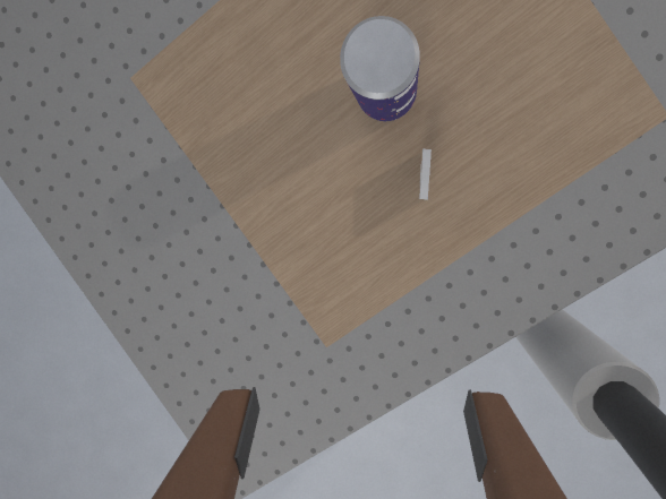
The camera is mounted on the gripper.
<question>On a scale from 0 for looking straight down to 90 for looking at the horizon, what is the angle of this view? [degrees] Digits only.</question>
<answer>12</answer>
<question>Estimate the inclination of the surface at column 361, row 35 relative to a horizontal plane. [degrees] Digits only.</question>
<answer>0</answer>
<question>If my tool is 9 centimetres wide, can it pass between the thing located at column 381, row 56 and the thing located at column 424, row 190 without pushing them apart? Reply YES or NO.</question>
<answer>NO.</answer>
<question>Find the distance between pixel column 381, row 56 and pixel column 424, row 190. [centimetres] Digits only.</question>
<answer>14</answer>
